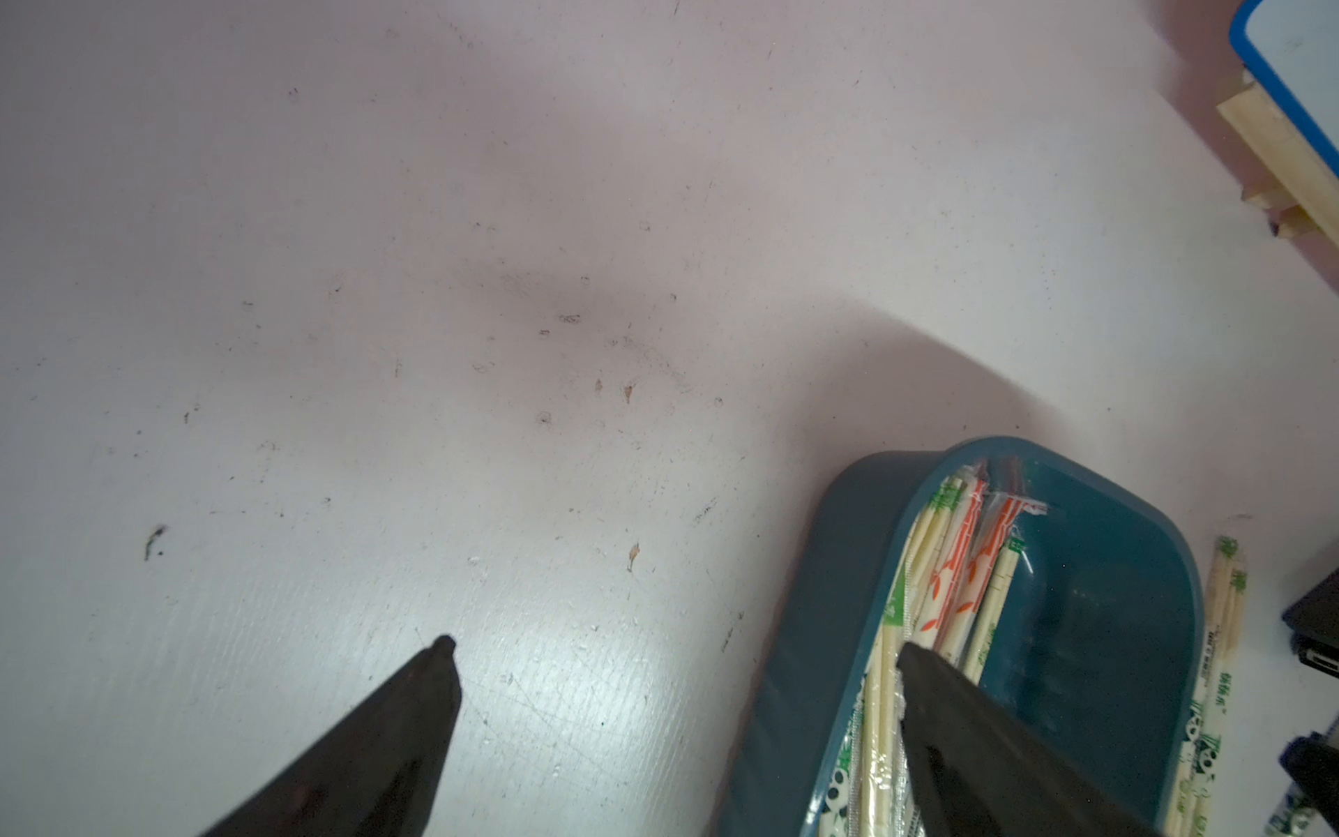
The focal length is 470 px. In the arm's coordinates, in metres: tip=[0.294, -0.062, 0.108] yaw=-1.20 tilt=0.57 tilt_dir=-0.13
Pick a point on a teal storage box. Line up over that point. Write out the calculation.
Teal storage box: at (1095, 652)
Going straight down, the gripper lands at: (600, 554)
Offset right in the picture ≈ 0.227 m
Offset up in the picture ≈ -0.054 m
Picture right, in the arm's axes = (cos(yaw), sin(yaw)) = (cos(-1.20), sin(-1.20)) = (0.362, -0.932)
Picture up, in the arm's axes = (-sin(yaw), cos(yaw)) = (0.932, 0.362)
Move = offset right · picture right + offset up · picture up = 0.227 · (0.362, -0.932) + (-0.054) · (0.932, 0.362) = (0.032, -0.231) m
New position = tip + move = (0.294, -0.062) + (0.032, -0.231) = (0.326, -0.293) m
Distance to move = √(0.032² + (-0.231)²) = 0.233 m
Lined up before the move (within 0.02 m)? 0.233 ≥ 0.02, so no
